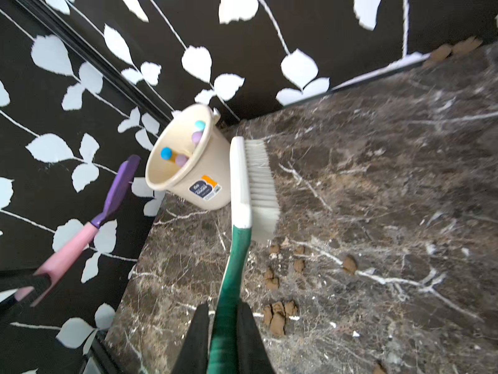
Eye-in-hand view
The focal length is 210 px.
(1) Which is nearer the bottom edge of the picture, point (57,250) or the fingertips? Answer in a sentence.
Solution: The fingertips are closer to the bottom edge than point (57,250).
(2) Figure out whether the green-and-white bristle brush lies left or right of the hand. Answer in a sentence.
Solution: Relative to the end effector, the green-and-white bristle brush falls on the right.
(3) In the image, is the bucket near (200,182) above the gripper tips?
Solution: Yes.
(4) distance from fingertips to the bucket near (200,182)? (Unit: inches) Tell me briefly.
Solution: The bucket sits 14.5 in from the gripper's fingertips.
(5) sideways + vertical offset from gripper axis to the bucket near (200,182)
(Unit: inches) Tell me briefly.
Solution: You'd move 1.9 in left and 3.8 in down.
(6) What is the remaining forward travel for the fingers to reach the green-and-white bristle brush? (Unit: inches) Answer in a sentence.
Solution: The fingertips would come level with the green-and-white bristle brush after a forward move of 1.5 in.
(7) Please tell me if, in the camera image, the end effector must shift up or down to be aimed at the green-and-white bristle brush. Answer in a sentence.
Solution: Per the wrist feed, pointing the jaws at the green-and-white bristle brush needs a move up.
